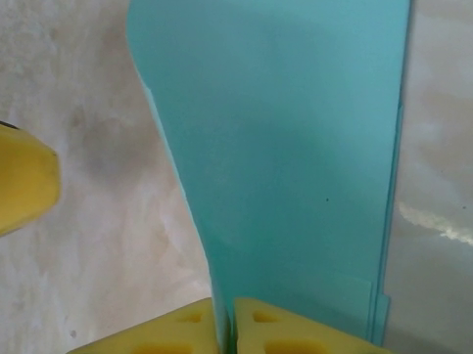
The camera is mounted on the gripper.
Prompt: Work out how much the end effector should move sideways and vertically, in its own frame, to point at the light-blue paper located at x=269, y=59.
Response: 1.3 cm right / 5.2 cm up.

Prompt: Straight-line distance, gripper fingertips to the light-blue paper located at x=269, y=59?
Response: 7.5 cm.

